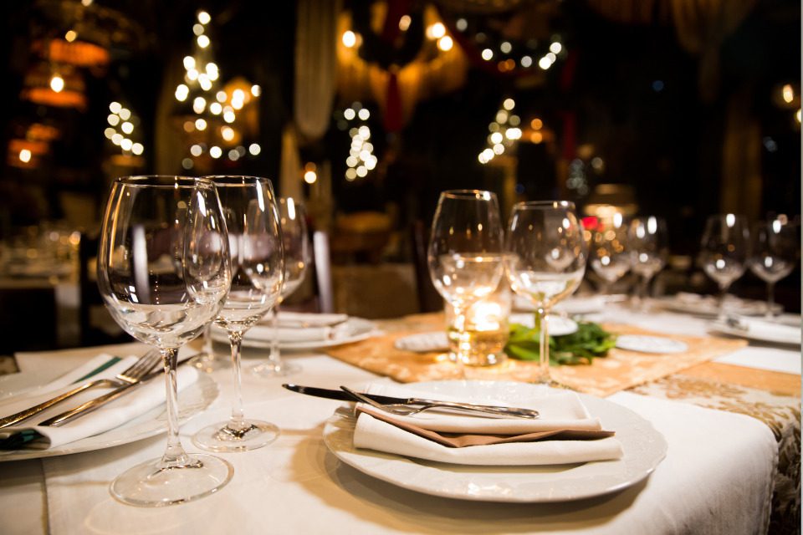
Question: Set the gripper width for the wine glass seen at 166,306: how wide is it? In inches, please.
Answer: 3.4

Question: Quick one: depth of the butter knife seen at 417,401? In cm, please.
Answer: 57.4

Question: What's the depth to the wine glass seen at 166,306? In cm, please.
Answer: 51.4

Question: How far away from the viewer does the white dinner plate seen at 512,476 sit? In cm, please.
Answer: 47.6

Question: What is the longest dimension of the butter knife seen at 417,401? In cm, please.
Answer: 21.2

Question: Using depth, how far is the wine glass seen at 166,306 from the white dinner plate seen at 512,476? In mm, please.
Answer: 282

